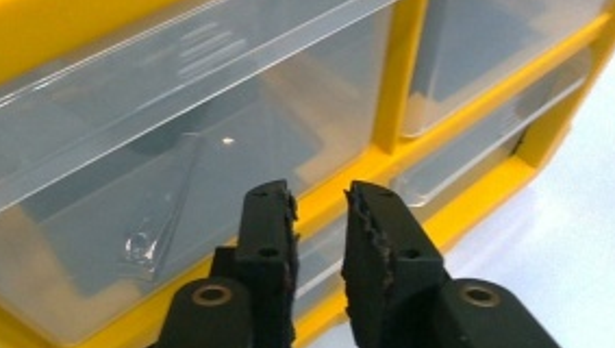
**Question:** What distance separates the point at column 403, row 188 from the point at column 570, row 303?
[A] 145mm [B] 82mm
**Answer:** [A] 145mm

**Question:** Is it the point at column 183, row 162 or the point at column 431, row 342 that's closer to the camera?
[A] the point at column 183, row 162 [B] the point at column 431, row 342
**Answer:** [B] the point at column 431, row 342

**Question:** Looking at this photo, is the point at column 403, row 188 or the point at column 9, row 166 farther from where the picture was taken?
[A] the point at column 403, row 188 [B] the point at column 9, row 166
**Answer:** [A] the point at column 403, row 188

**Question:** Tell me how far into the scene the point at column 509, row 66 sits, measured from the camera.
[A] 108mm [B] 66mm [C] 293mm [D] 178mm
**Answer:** [D] 178mm

